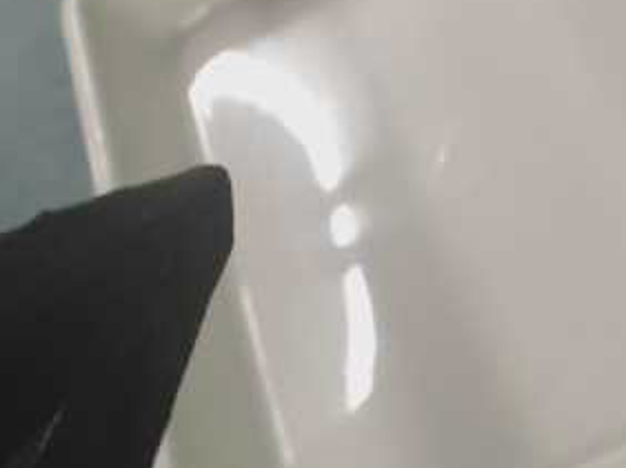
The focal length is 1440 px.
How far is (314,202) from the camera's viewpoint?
50.7cm

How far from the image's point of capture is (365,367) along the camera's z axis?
466 millimetres

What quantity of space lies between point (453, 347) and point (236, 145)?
130mm

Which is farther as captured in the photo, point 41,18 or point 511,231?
point 41,18

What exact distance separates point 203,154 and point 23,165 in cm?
9.6

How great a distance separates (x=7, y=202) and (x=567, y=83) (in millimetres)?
240

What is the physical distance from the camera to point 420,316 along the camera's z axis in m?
0.465

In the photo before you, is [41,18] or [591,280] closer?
[591,280]

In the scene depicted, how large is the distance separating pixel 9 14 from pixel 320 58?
0.180 meters

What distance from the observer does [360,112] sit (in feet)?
1.690

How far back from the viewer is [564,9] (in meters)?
0.494

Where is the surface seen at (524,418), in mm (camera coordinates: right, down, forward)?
(63, 55, 431)

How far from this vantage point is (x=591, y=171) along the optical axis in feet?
1.505

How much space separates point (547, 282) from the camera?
1.470 ft

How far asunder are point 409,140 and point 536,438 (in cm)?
12.2

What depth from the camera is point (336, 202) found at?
50.3 centimetres

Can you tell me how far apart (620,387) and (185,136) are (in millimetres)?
202

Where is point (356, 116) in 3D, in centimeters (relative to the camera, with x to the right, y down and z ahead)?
(1.5, -4.2, 51.6)

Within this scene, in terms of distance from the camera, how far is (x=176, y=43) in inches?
22.27

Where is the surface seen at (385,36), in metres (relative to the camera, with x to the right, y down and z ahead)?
(0.026, -0.072, 0.526)
